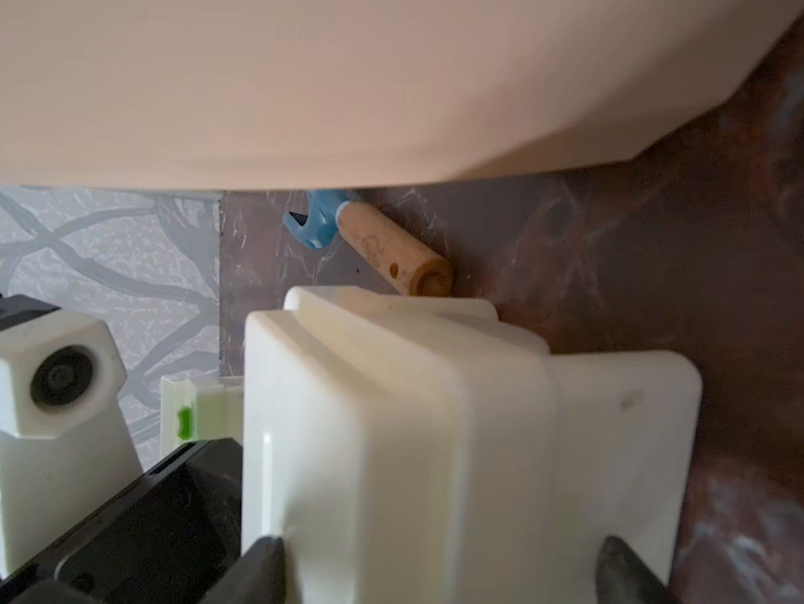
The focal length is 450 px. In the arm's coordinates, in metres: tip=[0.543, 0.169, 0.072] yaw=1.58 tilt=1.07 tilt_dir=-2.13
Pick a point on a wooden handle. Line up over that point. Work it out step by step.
Wooden handle: at (415, 269)
Spot straight below the gripper: (621, 492)
Offset right in the picture ~ -0.079 m
Offset up in the picture ~ 0.064 m
Picture right, in the arm's axes = (cos(yaw), sin(yaw)) = (cos(1.58), sin(1.58)) = (-0.009, 1.000)
Picture up, in the arm's axes = (-sin(yaw), cos(yaw)) = (-1.000, -0.009)
Move = offset right * picture right + offset up * picture up = -0.079 * (-0.009, 1.000) + 0.064 * (-1.000, -0.009) = (-0.063, -0.080) m
Goal = tip + move = (0.543, 0.169) + (-0.063, -0.080) = (0.480, 0.089) m
Distance to move = sqrt((-0.063)**2 + (-0.080)**2) = 0.102 m
Lined up already (within 0.02 m)? 0.102 >= 0.02, so no
